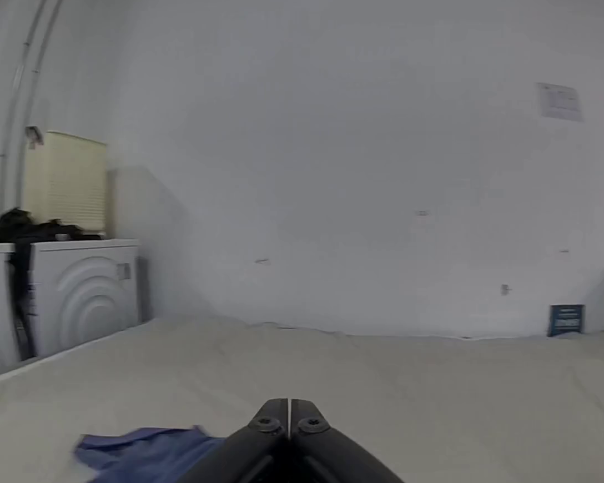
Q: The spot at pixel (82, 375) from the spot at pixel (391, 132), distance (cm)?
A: 128.1 cm
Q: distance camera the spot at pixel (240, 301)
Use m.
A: 1.322 m
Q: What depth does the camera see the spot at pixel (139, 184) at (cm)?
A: 148.0 cm
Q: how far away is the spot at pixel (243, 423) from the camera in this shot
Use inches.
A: 19.5 in
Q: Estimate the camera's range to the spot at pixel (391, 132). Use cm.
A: 116.2 cm
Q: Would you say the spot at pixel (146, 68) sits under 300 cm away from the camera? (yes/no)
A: yes
